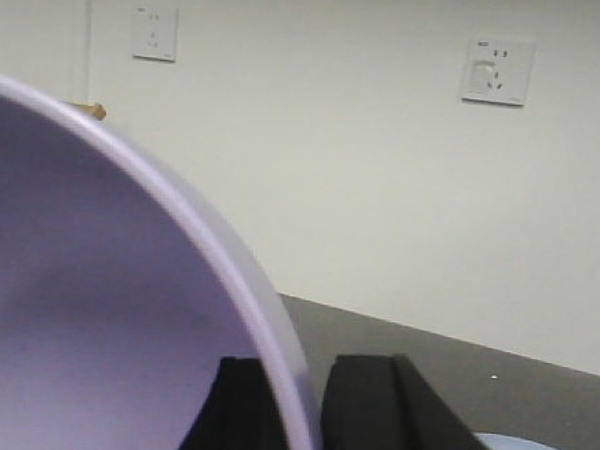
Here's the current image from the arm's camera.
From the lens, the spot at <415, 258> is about 103.0 centimeters away.
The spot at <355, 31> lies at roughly 100.9 centimeters from the camera.
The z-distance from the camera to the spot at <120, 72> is 119.0 centimeters.
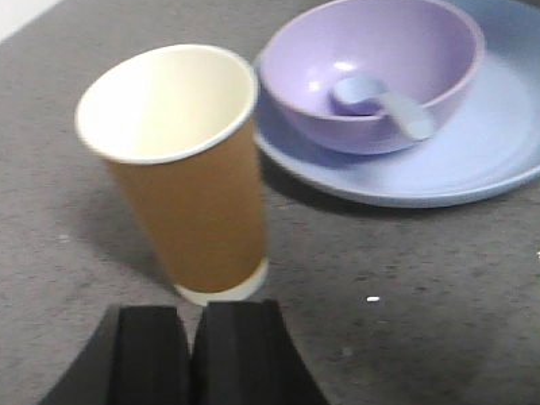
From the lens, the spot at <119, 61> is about 59.2 centimeters away.
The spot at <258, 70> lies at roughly 49.0 centimeters from the camera.
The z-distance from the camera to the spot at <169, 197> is 31.6 centimeters.
